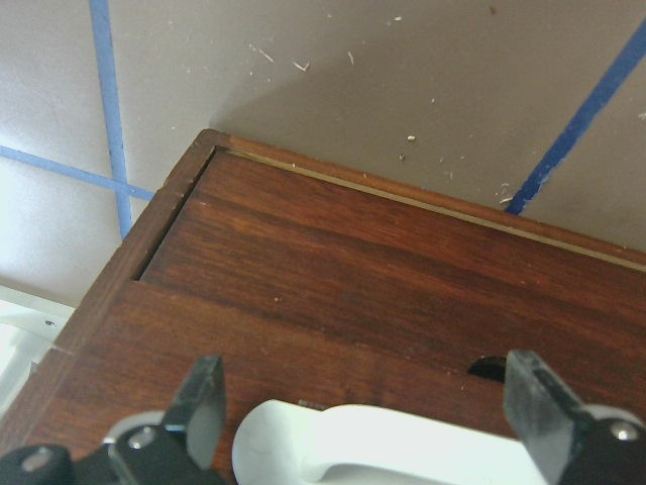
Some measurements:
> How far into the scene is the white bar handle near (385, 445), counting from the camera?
approx. 0.179 metres
